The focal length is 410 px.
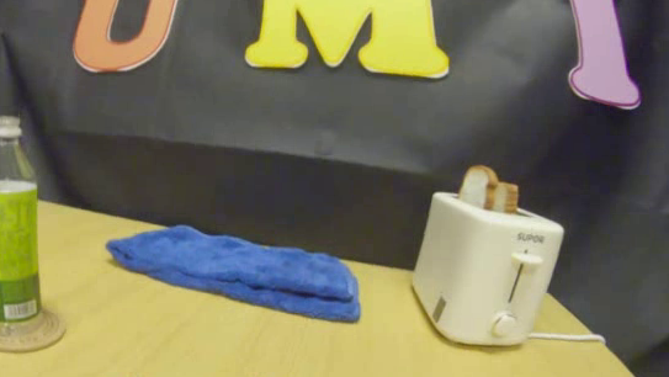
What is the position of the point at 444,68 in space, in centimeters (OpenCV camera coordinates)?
(20.1, -22.7, 62.9)

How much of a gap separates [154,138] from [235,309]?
472 mm

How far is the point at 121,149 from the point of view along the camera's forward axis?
736 millimetres

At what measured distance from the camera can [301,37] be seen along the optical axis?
67.4cm

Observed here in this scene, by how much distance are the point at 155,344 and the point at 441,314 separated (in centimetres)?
33.1

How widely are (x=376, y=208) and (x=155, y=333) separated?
44.1 centimetres

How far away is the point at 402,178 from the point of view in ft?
2.16

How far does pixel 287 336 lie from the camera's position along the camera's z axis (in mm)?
390

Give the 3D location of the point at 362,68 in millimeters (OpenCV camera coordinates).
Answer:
(61, -234, 659)

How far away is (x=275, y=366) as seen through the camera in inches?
12.78

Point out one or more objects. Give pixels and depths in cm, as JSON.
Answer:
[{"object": "folded blue towel", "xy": [240, 266], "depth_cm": 51.8}, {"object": "white toaster", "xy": [486, 271], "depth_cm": 41.3}, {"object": "bottle", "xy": [3, 237], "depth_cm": 23.1}]

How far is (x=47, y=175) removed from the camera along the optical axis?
0.78 meters

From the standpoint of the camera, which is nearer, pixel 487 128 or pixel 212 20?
pixel 487 128

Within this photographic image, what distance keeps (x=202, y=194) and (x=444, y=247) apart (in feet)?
1.51

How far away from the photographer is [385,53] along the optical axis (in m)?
0.65

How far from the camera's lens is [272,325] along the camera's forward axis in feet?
1.34

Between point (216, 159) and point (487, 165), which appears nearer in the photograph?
point (487, 165)
